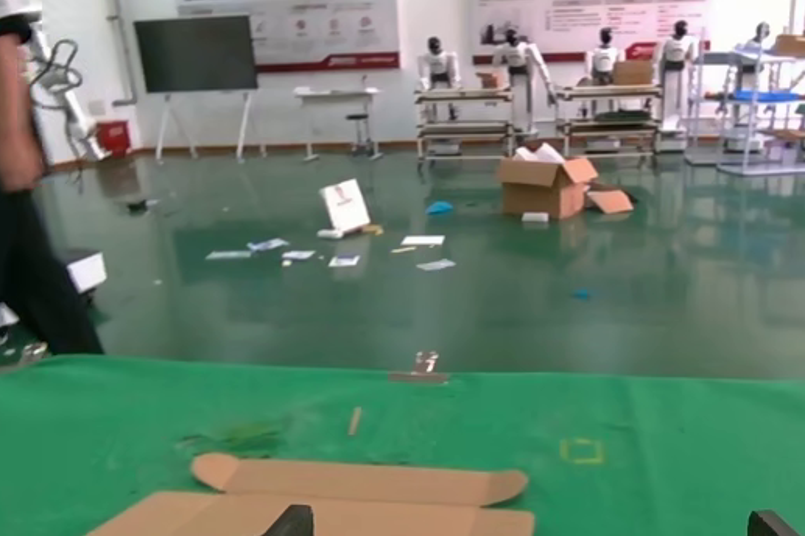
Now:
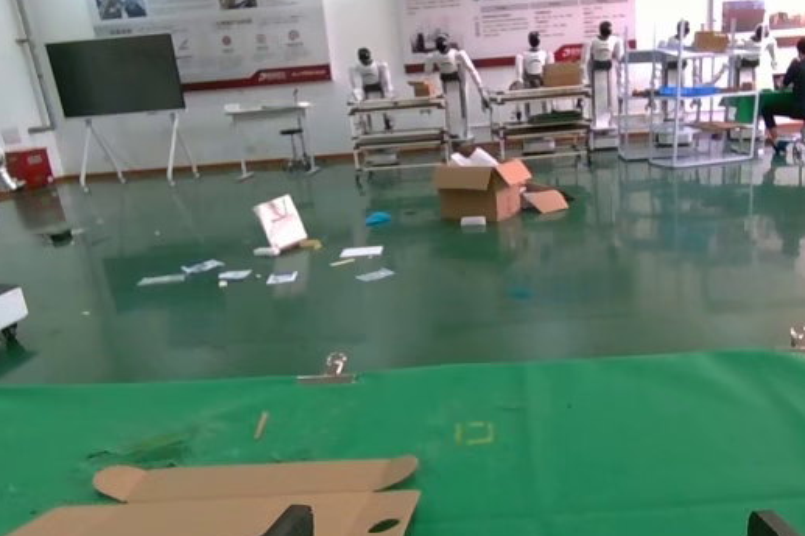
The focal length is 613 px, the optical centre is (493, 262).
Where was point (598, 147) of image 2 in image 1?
[664, 149]
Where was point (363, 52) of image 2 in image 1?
[433, 41]
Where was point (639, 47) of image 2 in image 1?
[713, 48]
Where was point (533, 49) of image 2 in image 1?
[604, 45]
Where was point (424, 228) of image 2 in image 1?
[484, 221]
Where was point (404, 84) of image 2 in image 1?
[471, 75]
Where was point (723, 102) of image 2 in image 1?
[800, 109]
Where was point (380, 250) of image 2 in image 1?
[441, 240]
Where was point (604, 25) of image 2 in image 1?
[680, 24]
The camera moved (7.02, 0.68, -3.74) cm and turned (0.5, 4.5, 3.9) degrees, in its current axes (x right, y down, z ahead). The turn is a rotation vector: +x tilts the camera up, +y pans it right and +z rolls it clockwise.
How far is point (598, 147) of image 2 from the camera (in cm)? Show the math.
In image 1: (664, 149)
Lens distortion: small
Corrected for the turn = (664, 149) rotated by (-0.5, -4.5, -3.9) degrees = (605, 147)
Disparity in x = 605 - 598 = 7 px, too small to triangulate
Estimated depth ~ 684.0 cm
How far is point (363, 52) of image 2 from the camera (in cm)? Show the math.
In image 1: (433, 41)
Lens distortion: small
Corrected for the turn = (433, 41) rotated by (-0.5, -4.5, -3.9) degrees = (369, 51)
Disparity in x = 369 - 363 = 6 px, too small to triangulate
Estimated depth ~ 636.9 cm
